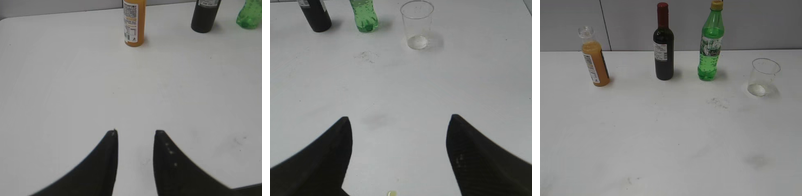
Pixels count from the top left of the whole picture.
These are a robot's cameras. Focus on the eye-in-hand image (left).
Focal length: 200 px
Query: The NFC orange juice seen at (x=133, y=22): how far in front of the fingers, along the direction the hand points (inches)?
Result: 15.7 in
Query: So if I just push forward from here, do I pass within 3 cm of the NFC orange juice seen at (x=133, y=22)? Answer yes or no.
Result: No
